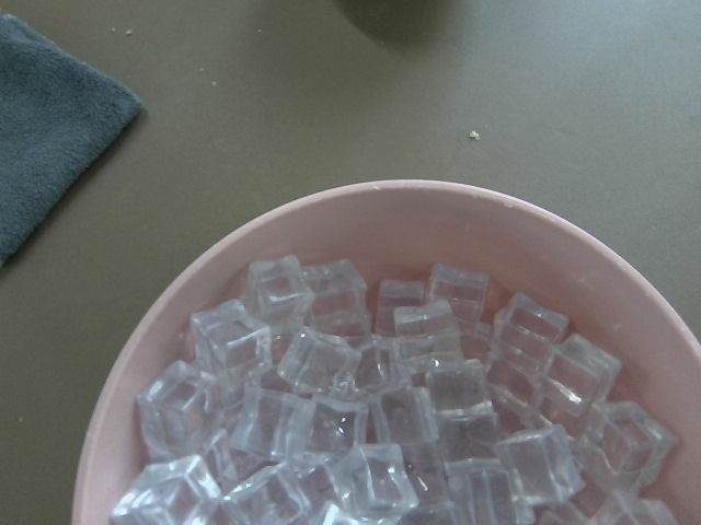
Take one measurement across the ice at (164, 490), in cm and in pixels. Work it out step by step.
Physical size ≈ 3.0 cm
Edge pixels: (127, 490), (219, 490)
Size in the image = 219 - 127 = 92 px
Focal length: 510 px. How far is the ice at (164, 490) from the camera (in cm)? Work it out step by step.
Depth = focal length × physical size / size in the image = 510 × 3.0 / 92 = 16.6 cm
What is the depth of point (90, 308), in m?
0.27
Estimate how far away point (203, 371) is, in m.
0.18
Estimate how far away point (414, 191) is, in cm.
18.3
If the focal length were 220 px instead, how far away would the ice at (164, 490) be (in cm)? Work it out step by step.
Depth = focal length × physical size / size in the image = 220 × 3.0 / 92 = 7.2 cm
